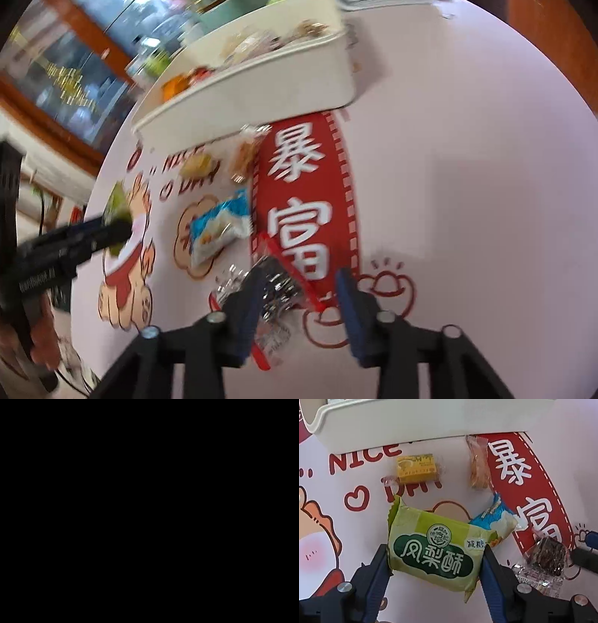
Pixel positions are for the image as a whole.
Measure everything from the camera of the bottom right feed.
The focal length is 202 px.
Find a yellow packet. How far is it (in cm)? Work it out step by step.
Pixel: (416, 468)
Opposite edges: (417, 455), (419, 483)
Span in pixels = √((419 − 417)² + (483 − 455)²) = 28 px
Actual span ≈ 3.1 cm
Depth = focal length × actual span / span in pixels = 202 × 3.1 / 28 = 22.4 cm
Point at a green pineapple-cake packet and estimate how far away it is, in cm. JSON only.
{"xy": [434, 546], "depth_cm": 11.0}
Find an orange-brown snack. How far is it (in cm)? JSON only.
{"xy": [479, 466], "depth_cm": 21.7}
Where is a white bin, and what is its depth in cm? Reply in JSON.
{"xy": [432, 414], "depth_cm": 20.1}
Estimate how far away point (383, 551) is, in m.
0.110
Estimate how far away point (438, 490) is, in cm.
22.3
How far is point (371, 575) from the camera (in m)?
0.088
